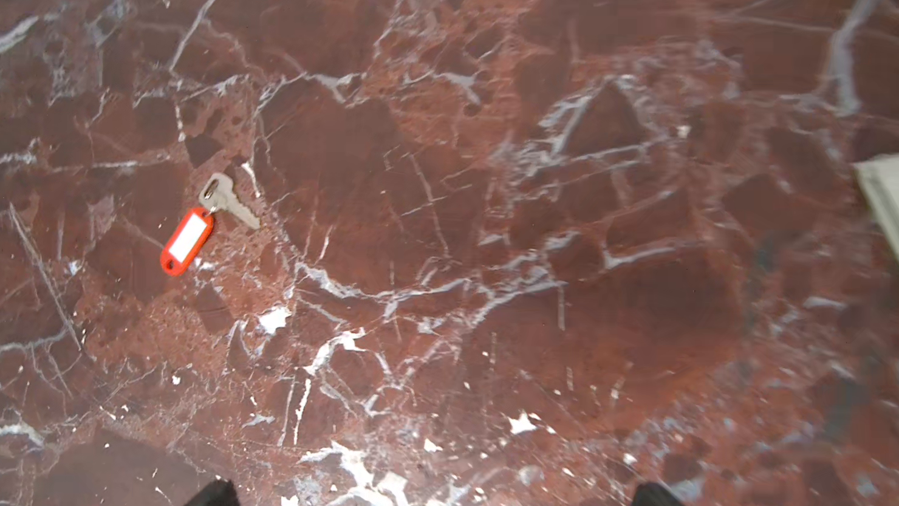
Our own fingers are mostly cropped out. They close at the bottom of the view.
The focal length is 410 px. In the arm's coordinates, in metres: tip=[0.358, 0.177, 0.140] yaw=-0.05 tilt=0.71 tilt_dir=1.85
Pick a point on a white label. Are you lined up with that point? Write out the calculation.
White label: at (188, 240)
Spot straight below the gripper: (488, 419)
Gap right in the picture ≈ -0.197 m
Gap up in the picture ≈ 0.103 m
Picture right, in the arm's axes = (cos(yaw), sin(yaw)) = (cos(-0.05), sin(-0.05)) = (0.999, -0.050)
Picture up, in the arm's axes = (-sin(yaw), cos(yaw)) = (0.050, 0.999)
Move = gap right × picture right + gap up × picture up = -0.197 × (0.999, -0.050) + 0.103 × (0.050, 0.999) = (-0.192, 0.113) m
New position = tip + move = (0.358, 0.177) + (-0.192, 0.113) = (0.166, 0.290) m
Length of the move = √((-0.192)² + 0.113²) = 0.223 m
Lined up (within 0.02 m)? 0.223 ≥ 0.02, so no
